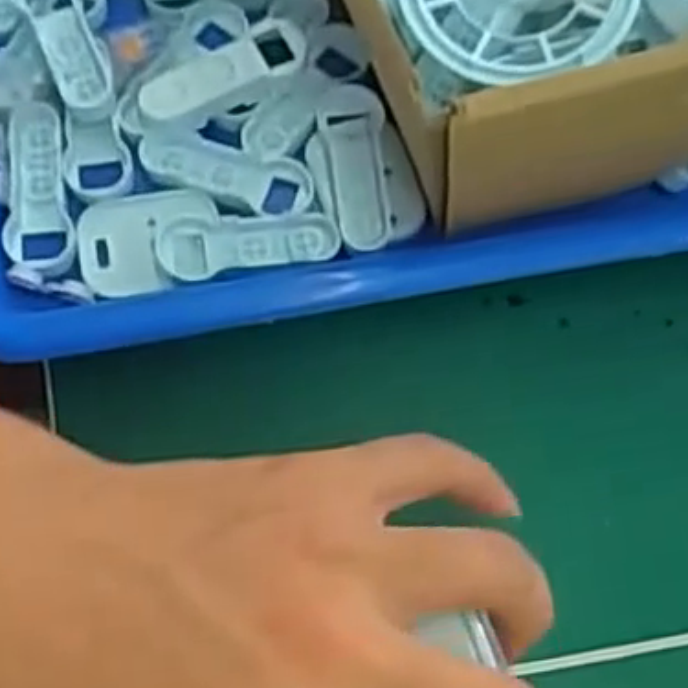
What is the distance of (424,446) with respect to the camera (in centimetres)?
25.1

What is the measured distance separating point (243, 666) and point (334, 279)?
11.9cm

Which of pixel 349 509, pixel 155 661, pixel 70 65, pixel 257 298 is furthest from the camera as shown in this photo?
pixel 70 65

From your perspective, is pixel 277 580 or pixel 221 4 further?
pixel 221 4

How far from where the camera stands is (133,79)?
327 mm

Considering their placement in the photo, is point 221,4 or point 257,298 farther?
point 221,4

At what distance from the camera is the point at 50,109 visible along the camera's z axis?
327 millimetres

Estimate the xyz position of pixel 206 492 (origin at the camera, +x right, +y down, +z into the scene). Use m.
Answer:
(-0.028, 0.031, 0.230)

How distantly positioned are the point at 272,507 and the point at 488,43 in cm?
12.2

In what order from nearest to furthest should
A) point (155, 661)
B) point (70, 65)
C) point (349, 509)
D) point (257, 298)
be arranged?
point (155, 661)
point (349, 509)
point (257, 298)
point (70, 65)

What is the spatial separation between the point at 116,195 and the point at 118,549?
0.441 ft

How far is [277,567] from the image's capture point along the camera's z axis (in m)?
0.22

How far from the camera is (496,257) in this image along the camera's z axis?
29.7cm

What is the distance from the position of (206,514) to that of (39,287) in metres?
0.11

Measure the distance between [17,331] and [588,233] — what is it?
15.2 cm

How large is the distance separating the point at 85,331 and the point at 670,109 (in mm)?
155

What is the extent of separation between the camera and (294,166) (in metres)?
0.33

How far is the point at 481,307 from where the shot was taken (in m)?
0.32

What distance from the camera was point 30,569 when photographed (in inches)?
8.63

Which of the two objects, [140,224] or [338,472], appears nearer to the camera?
[338,472]

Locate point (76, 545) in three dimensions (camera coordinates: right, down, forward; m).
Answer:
(-0.053, 0.040, 0.221)

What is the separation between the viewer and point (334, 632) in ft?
0.71

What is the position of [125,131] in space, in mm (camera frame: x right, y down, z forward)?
(-63, -61, 328)
